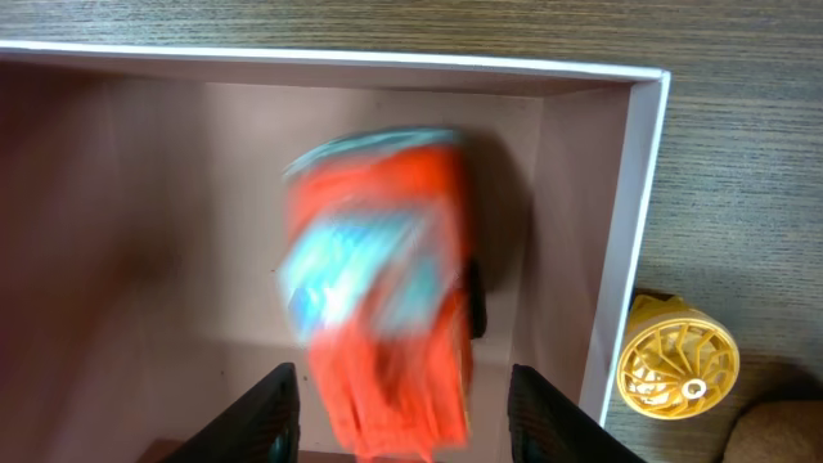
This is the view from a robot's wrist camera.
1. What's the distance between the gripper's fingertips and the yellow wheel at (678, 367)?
13.6 cm
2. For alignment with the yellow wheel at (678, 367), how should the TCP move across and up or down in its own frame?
right by 11.1 cm, down by 5.1 cm
